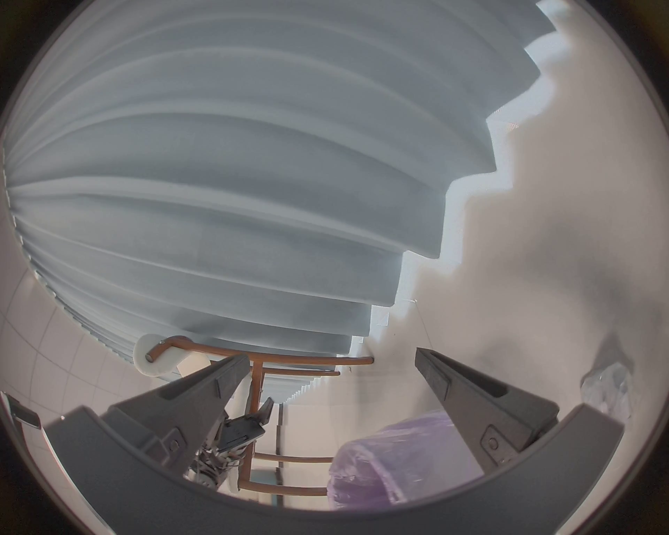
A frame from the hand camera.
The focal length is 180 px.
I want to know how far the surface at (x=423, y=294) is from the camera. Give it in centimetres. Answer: 42.9 centimetres
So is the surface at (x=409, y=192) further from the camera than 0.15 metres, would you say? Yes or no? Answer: Yes
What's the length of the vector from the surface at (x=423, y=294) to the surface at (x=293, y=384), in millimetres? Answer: 1394 millimetres
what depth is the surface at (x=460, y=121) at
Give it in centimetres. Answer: 19.6 centimetres
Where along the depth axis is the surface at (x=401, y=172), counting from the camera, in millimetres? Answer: 328 millimetres
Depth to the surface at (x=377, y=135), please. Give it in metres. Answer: 0.263 metres
